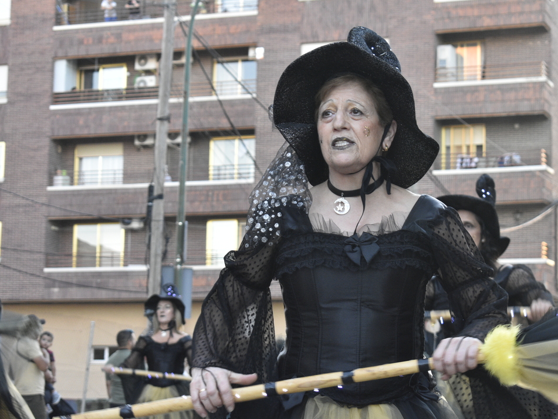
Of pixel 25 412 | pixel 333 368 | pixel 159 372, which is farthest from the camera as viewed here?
pixel 159 372

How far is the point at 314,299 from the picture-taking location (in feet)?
13.0

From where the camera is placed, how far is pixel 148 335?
1224cm

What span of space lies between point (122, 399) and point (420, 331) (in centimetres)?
959

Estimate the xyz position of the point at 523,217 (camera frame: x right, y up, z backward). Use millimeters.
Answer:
(7935, -268, -29710)

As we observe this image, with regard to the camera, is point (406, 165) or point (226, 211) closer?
point (406, 165)

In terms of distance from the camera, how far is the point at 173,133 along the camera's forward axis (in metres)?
32.1

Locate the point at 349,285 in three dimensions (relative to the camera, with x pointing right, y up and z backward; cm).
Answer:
(30, -32, -391)

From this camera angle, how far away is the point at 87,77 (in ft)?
114

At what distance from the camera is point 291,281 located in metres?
4.01

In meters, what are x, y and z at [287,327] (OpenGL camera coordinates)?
(0.04, -0.53, -4.12)

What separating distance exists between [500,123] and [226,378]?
91.4 feet

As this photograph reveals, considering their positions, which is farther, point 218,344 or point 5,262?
point 5,262

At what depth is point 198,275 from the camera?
31.7 m

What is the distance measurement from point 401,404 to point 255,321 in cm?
80

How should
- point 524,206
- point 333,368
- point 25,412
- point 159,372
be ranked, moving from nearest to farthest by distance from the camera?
point 333,368
point 25,412
point 159,372
point 524,206

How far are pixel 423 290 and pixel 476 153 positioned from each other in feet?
89.5

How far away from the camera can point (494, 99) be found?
1170 inches

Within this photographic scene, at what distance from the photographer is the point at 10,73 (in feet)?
114

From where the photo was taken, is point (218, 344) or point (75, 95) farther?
point (75, 95)

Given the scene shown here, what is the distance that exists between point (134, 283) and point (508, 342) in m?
29.2

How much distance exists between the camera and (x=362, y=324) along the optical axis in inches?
152

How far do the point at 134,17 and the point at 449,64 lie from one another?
11.6 meters
